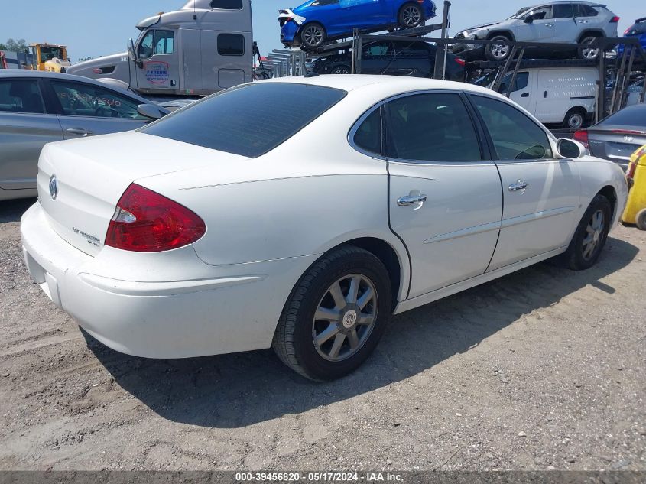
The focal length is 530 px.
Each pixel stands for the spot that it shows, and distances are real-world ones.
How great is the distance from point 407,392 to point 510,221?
144cm

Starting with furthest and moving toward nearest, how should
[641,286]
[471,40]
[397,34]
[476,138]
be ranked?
1. [397,34]
2. [471,40]
3. [641,286]
4. [476,138]

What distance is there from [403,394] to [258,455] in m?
0.84

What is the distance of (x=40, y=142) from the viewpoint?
5656 millimetres

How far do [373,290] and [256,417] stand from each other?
2.91ft

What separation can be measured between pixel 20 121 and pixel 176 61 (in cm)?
700

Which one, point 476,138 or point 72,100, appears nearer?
point 476,138

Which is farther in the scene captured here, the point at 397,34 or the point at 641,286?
the point at 397,34

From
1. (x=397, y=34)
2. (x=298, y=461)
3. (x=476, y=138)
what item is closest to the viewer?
(x=298, y=461)

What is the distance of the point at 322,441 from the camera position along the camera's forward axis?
238 cm

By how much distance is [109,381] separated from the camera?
9.13 ft

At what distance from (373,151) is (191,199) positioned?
1.09 meters

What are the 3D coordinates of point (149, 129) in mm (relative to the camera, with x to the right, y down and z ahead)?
(-1071, -693, 3281)

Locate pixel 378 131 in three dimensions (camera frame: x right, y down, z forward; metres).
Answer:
(0.30, -0.61, 2.94)

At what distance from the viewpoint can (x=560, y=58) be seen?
1516cm

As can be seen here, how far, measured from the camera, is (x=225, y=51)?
1205 centimetres

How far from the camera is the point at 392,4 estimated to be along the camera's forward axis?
13766 mm

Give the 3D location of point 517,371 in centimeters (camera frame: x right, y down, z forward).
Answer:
(110, 73, 300)

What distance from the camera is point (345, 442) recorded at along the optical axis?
2.38m

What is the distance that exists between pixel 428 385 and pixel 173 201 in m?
1.64

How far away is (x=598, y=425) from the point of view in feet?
8.40

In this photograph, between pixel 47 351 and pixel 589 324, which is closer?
pixel 47 351

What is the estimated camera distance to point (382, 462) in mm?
2266
